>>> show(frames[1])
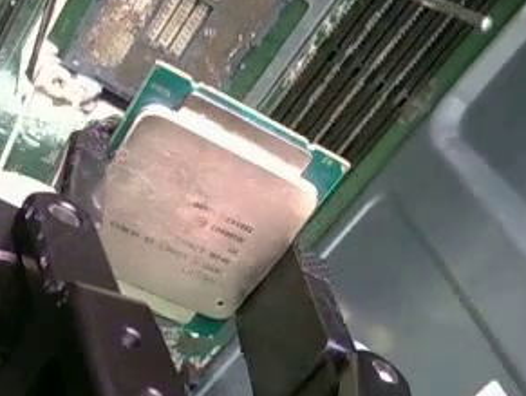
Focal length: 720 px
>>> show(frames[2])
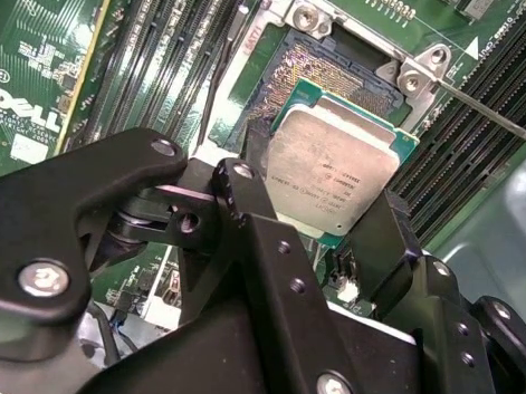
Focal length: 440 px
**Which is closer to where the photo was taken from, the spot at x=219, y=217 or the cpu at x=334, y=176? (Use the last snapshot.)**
spot at x=219, y=217

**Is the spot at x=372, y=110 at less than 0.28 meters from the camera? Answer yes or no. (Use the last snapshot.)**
yes

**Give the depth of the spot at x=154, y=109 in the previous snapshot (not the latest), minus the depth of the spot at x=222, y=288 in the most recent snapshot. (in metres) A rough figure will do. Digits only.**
0.04

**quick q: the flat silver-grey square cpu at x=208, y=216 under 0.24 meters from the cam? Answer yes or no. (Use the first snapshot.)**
yes

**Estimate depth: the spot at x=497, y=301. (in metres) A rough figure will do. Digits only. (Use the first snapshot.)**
0.20

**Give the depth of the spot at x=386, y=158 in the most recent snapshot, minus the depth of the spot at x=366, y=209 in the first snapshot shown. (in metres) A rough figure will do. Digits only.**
-0.12

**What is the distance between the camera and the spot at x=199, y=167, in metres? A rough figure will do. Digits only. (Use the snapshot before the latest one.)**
0.14

